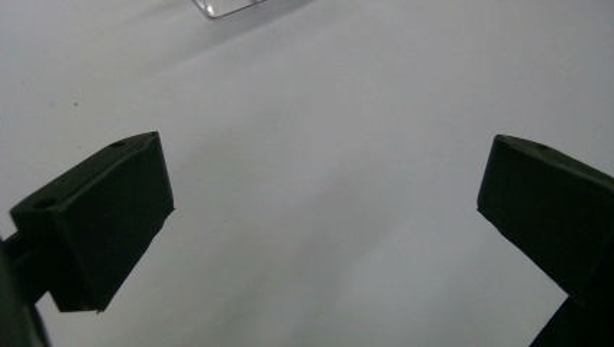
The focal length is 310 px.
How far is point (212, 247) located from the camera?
0.165m

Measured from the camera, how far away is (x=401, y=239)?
0.173m

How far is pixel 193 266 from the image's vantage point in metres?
0.160

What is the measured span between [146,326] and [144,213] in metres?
0.098

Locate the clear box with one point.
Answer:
(228, 6)

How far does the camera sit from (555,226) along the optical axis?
0.068m

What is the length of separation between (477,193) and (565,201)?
13.3 cm

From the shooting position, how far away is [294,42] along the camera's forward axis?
24.9cm

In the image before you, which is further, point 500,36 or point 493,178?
point 500,36

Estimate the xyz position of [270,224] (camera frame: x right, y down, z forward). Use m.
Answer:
(-0.020, 0.029, 0.173)

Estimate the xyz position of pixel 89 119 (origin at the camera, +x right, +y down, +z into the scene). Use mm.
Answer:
(-140, -35, 201)

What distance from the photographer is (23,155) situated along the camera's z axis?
18.5 centimetres

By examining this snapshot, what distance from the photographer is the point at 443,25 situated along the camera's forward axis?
0.269m

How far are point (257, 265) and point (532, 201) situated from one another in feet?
0.411

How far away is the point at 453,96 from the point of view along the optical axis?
0.229 metres

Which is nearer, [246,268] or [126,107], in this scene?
[246,268]

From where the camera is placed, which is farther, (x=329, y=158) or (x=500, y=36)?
(x=500, y=36)

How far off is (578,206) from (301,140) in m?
0.153
